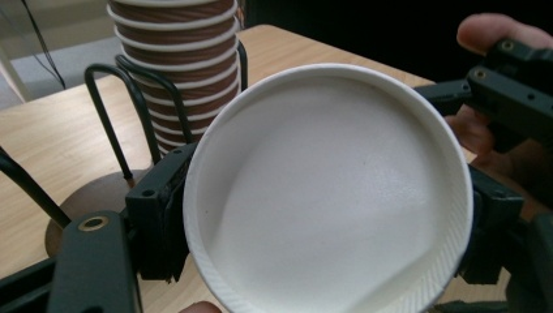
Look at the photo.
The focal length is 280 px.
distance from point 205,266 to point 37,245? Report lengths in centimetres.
24.6 centimetres
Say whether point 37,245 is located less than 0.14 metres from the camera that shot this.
No
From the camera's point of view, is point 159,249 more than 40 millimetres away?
Yes
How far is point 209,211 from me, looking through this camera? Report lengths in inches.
3.1 inches
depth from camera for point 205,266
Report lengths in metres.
0.073 metres
